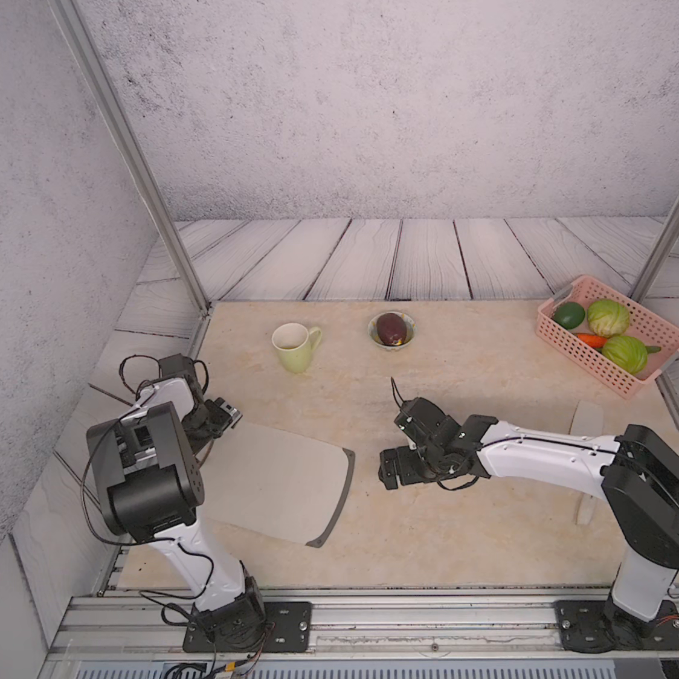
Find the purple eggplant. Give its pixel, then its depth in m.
(391, 328), 1.100 m
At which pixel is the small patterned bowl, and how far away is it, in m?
(392, 331), 1.089 m
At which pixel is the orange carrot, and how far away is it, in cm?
(597, 344), 102.2 cm
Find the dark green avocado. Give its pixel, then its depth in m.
(569, 315), 1.151 m
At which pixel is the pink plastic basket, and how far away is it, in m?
(646, 324), 1.113 m
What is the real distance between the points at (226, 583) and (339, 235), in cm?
77.1
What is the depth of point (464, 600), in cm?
77.8
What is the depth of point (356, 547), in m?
0.832
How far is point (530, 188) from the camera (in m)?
1.020
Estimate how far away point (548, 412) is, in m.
1.019
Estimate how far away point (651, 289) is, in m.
1.206
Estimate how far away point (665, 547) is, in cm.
46.5
